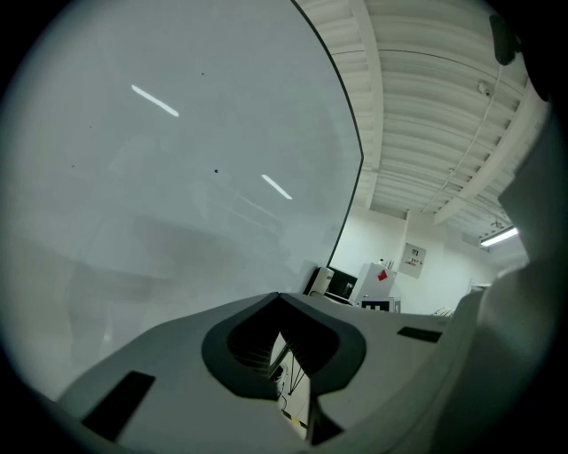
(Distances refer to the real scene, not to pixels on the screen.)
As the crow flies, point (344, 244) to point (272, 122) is 315.3 cm.
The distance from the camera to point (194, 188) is 10.8 cm.
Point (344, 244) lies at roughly 287.0 cm from the camera.
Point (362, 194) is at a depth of 282.8 cm.
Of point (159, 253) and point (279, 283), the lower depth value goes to point (159, 253).
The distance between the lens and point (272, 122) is 14.8 cm.
